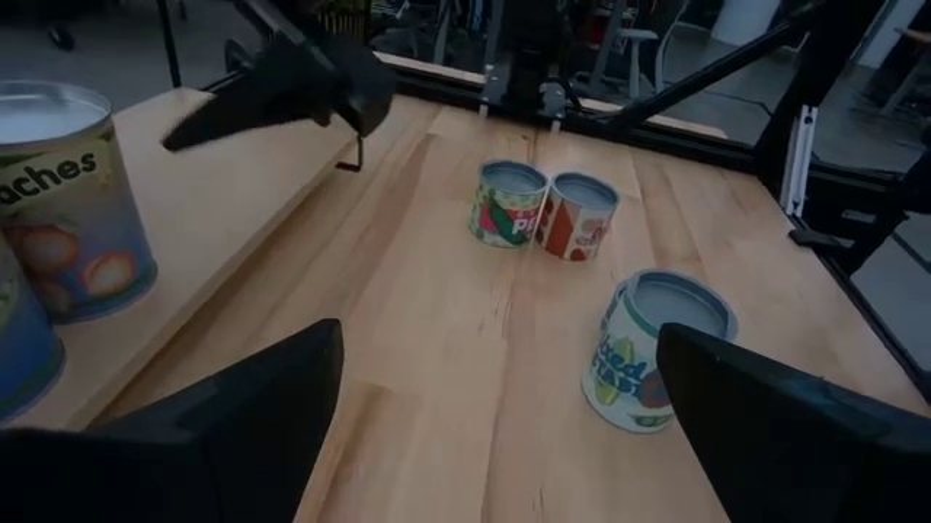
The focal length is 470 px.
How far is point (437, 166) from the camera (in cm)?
54.3
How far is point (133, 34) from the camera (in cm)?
306.4
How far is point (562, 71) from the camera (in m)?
0.677
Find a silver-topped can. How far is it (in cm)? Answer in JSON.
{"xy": [512, 182], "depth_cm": 43.5}
